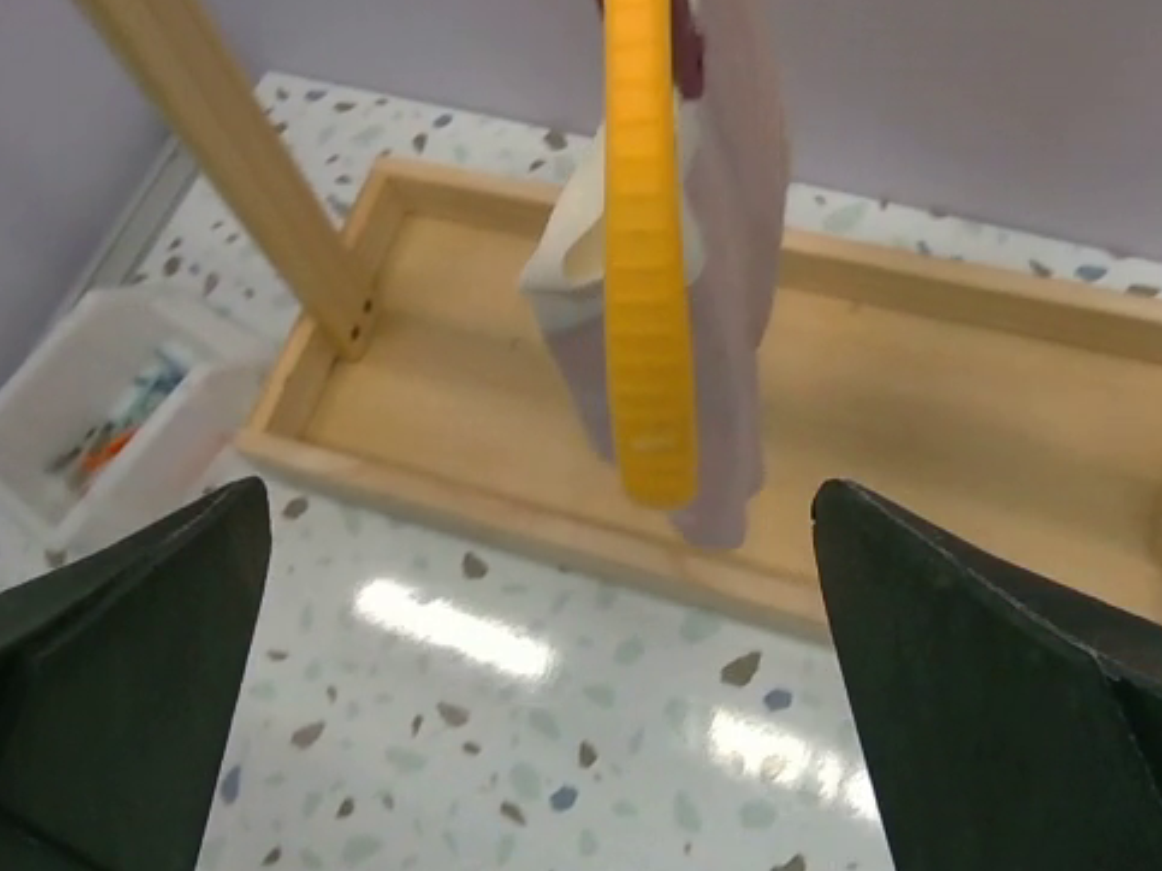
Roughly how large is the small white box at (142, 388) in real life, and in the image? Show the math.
Actual span: about 18.7 cm
Edges: (21, 524), (212, 311)
Span in the image = sqrt((212 - 21)^2 + (524 - 311)^2) = 286 px
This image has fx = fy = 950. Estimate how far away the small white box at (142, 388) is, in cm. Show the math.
Distance = focal length * actual span / span in the image = 950 * 18.7 / 286 = 62.1 cm
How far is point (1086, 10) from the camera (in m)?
0.48
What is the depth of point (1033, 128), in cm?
55.7
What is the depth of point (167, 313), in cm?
66.4
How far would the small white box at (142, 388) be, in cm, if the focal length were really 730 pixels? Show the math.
Distance = focal length * actual span / span in the image = 730 * 18.7 / 286 = 47.7 cm
